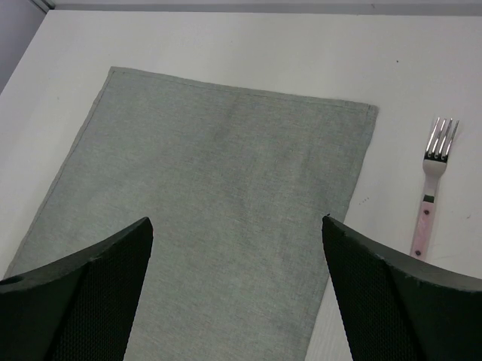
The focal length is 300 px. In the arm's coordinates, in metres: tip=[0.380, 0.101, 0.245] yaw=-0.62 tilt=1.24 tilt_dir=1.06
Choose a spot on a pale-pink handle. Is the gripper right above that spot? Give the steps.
Pale-pink handle: pixel (425, 222)
Going straight down, the gripper lands at: (296, 262)
Gap right in the picture ≈ 0.145 m
Gap up in the picture ≈ 0.037 m
Picture right, in the arm's axes = (cos(yaw), sin(yaw)) = (cos(-0.62), sin(-0.62)) = (0.814, -0.581)
Picture up, in the arm's axes = (-sin(yaw), cos(yaw)) = (0.581, 0.814)
Move = gap right × picture right + gap up × picture up = 0.145 × (0.814, -0.581) + 0.037 × (0.581, 0.814) = (0.140, -0.054) m
Target = tip + move = (0.380, 0.101) + (0.140, -0.054) = (0.520, 0.047) m
Length of the move = √(0.140² + (-0.054)²) = 0.150 m
Lined up (within 0.02 m)? 0.150 ≥ 0.02, so no
